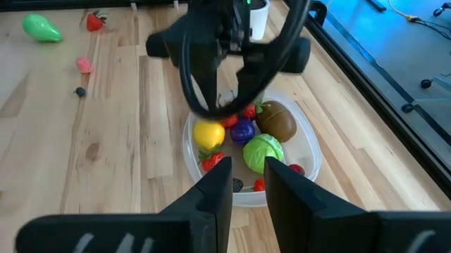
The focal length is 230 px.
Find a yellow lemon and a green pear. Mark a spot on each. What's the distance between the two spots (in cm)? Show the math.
Yellow lemon: at (208, 130), depth ≈ 31.0 cm
Green pear: at (39, 28), depth ≈ 43.6 cm
Offset across the image ≈ 38.9 cm
Depth offset = 43.6 - 31.0 = 12.6 cm
Distance = √(offset across the image² + depth offset²) = √(38.9² + 12.6²) = 40.9 cm
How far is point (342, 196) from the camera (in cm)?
30.9
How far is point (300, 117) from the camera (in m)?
0.380
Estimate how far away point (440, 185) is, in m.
0.326
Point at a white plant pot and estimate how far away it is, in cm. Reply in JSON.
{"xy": [258, 14], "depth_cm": 47.7}
